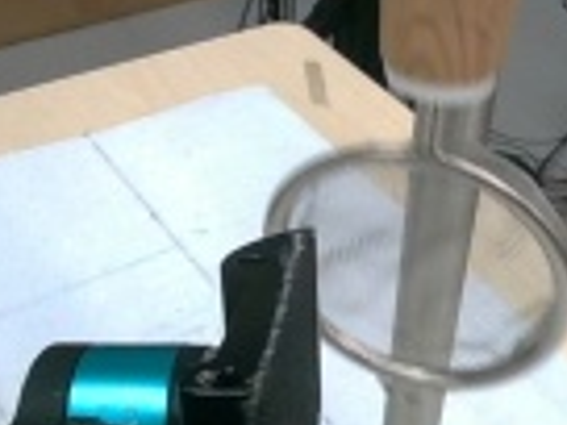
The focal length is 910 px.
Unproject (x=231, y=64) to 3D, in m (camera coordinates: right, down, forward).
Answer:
(-0.038, -0.115, 0.732)

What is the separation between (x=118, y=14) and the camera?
210.5 cm

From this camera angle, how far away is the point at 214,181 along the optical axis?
22.97 inches

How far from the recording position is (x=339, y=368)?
46.2 centimetres

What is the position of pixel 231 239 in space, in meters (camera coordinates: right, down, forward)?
(-0.029, 0.017, 0.541)

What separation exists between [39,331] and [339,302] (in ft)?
0.992

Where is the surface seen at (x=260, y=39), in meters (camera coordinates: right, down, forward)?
(-0.016, -0.142, 0.766)

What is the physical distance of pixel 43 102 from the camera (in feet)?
2.254

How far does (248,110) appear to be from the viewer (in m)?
0.648

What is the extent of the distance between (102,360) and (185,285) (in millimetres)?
434

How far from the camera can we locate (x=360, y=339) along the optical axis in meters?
0.221

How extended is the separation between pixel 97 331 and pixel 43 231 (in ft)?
0.298

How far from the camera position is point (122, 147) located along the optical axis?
0.610 meters

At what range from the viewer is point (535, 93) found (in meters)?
1.984

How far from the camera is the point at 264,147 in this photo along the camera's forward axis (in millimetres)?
614
